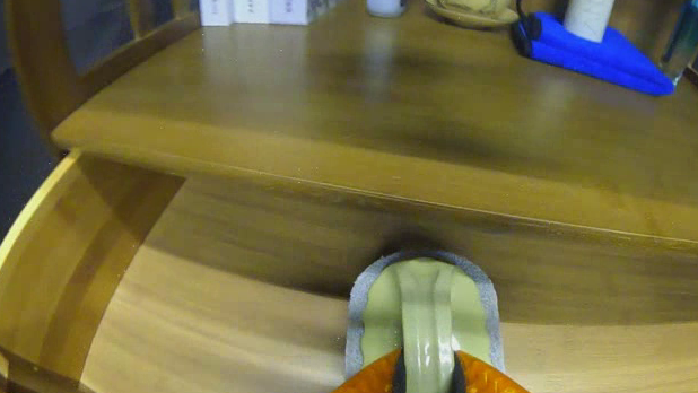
As far as I can tell, the drawer located at x=227, y=342 is 21 centimetres from the camera.
In camera coordinates, the little teal bottle located at x=690, y=26 has a depth of 20 centimetres.
Seen from the camera, the blue folded cloth located at x=594, y=54 lies at a depth of 22 centimetres.
For the saucer located at x=471, y=19 versus the countertop located at x=419, y=128, the deeper object is the saucer.
Measured from the camera, the point at x=200, y=107 is 18 centimetres away.
